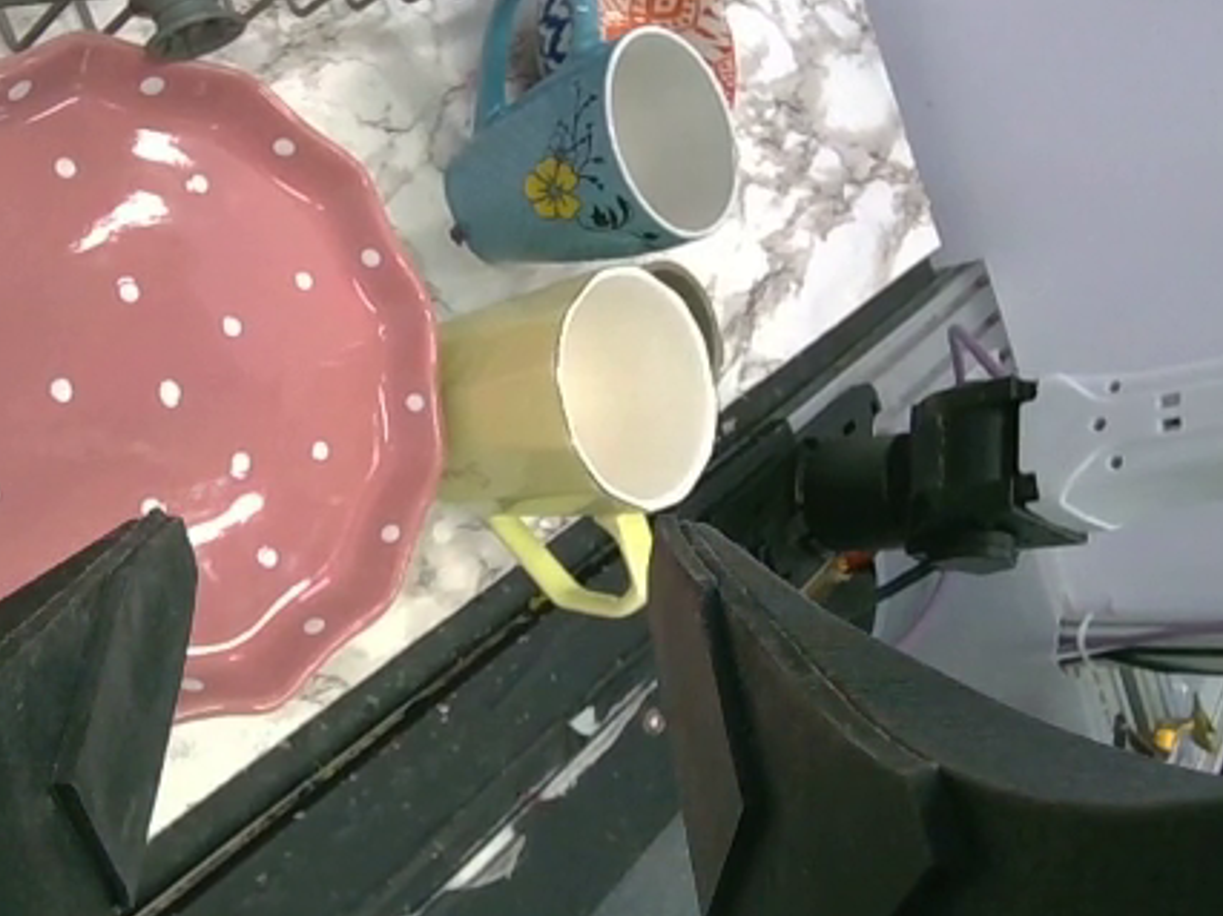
Between the pink dotted plate near (104, 291) and the mug near (578, 383), the lens is nearest to the pink dotted plate.
A gripper closing on the mug near (578, 383) needs an opening of about 9.4 centimetres.
The distance of the mug near (578, 383) from the pink dotted plate near (104, 291) is about 15.8 centimetres.
